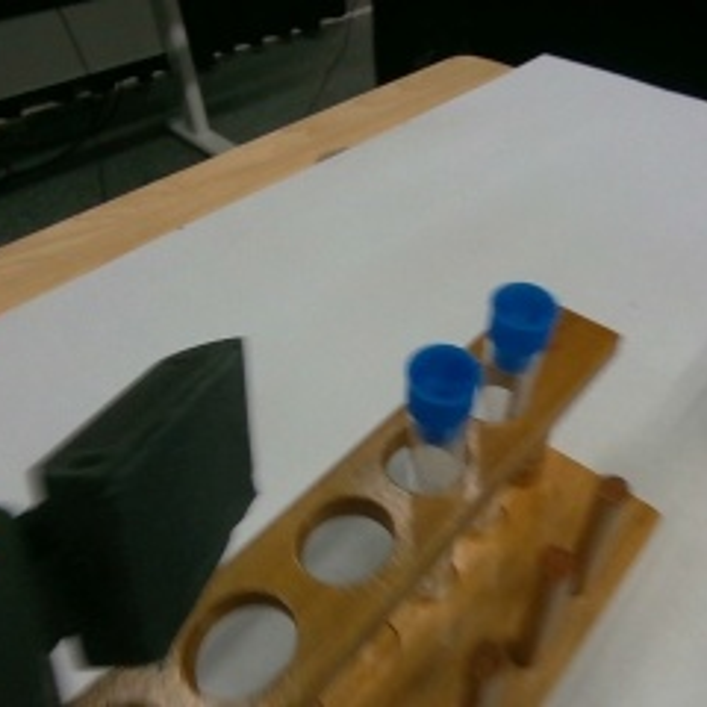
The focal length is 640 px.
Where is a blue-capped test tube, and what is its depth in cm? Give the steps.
Position in the image: (522, 301)
Opposite edges: (486, 348), (541, 357)
Apparent size = sqrt((541 - 486)^2 + (357 - 348)^2) = 56 px
Actual size: about 1.4 cm
Depth = focal length * actual size / apparent size = 640 * 1.4 / 56 = 16.0 cm
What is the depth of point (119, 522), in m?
0.063
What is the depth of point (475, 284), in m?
0.357
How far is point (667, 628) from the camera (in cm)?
22.0
